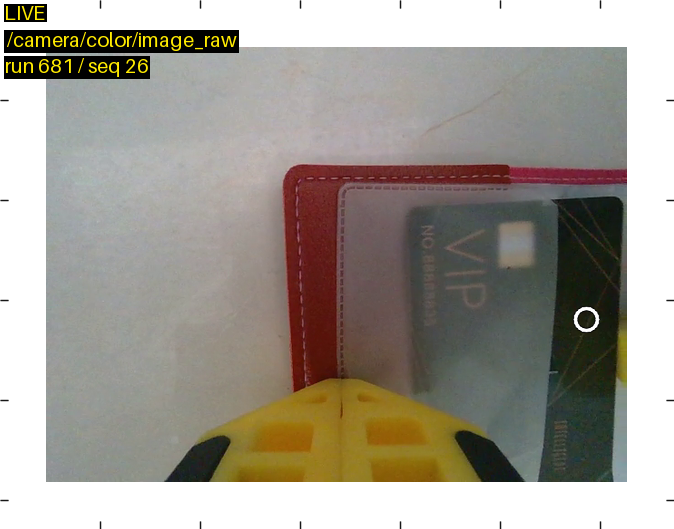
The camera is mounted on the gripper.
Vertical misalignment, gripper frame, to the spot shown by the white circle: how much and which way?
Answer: up: 1.7 centimetres
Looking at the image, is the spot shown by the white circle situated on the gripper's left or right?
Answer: right
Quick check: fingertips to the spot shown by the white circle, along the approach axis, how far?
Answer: 1.2 centimetres
